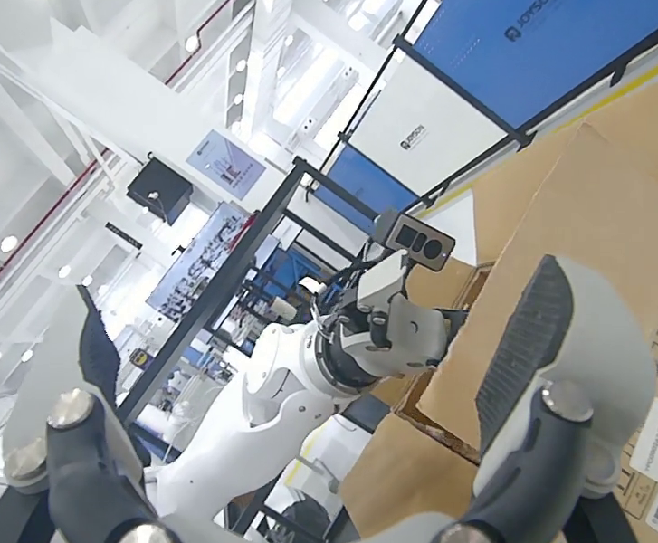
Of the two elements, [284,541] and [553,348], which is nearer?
[553,348]

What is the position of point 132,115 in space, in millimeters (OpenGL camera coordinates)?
(-1667, 1288, -3571)

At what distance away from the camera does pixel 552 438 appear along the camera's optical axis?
2.85 inches

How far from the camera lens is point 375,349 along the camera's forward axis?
1.024 ft

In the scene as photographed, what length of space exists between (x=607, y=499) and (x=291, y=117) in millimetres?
6109

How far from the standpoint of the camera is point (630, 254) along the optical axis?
12.27 inches

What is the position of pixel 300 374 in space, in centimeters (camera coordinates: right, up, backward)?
(-2.5, -9.1, -38.8)

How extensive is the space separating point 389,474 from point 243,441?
151mm

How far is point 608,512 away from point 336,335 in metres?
0.274

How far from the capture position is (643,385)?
3.11 inches

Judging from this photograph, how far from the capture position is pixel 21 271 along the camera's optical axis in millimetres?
4767

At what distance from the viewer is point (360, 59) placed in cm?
558.6

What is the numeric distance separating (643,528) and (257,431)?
12.32 inches

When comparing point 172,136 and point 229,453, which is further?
point 172,136

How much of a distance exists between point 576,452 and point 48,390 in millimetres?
97

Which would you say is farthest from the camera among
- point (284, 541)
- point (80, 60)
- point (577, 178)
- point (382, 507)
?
point (80, 60)

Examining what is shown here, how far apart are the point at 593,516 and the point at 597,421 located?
0.054ft

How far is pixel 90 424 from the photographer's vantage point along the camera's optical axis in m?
0.080

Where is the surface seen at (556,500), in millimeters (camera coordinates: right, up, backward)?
(34, -35, -67)

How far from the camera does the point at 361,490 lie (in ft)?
1.606

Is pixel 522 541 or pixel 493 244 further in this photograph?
pixel 493 244

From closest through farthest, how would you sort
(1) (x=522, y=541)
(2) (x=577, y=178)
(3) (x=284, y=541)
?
(1) (x=522, y=541) < (2) (x=577, y=178) < (3) (x=284, y=541)

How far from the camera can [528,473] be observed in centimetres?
7.0
